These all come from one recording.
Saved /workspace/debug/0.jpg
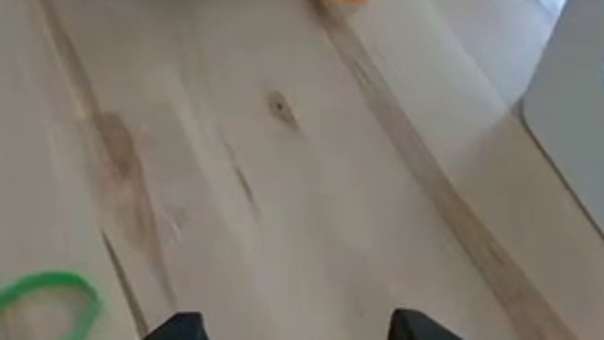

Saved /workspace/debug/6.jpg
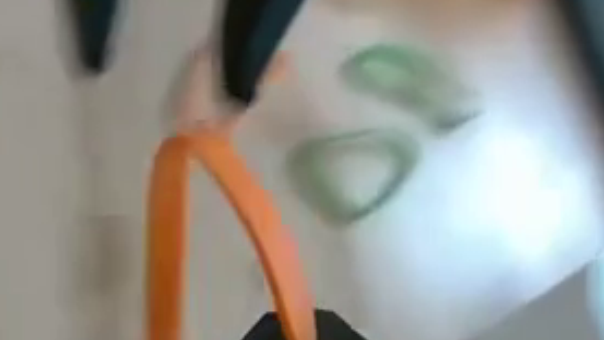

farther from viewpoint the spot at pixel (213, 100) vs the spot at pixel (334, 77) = The spot at pixel (334, 77).
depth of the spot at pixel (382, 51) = 40 cm.
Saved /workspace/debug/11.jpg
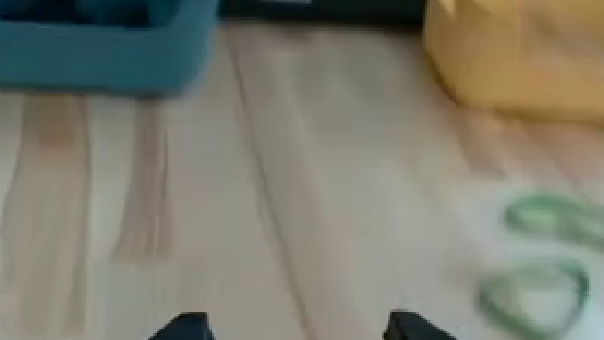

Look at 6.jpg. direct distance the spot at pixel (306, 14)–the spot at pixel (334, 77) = 4 cm.
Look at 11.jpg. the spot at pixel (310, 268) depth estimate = 36 cm.
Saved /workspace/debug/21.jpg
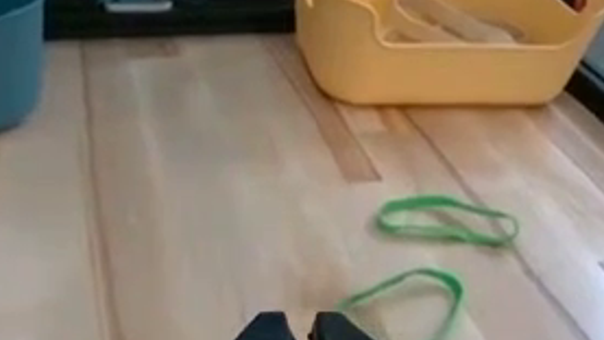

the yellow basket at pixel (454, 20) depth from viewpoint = 58 cm.
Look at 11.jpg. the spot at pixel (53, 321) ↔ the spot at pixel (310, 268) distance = 13 cm.
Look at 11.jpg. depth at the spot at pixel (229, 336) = 31 cm.
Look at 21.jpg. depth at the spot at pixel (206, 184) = 40 cm.
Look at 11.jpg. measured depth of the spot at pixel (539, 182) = 47 cm.
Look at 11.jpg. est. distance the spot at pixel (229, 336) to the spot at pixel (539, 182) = 25 cm.
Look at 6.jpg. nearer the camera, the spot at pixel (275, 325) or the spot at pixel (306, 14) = The spot at pixel (275, 325).
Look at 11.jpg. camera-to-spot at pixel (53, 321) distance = 30 cm.
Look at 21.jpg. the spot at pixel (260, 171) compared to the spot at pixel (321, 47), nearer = The spot at pixel (260, 171).
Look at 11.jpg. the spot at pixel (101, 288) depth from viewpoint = 32 cm.
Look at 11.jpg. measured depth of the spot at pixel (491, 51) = 50 cm.
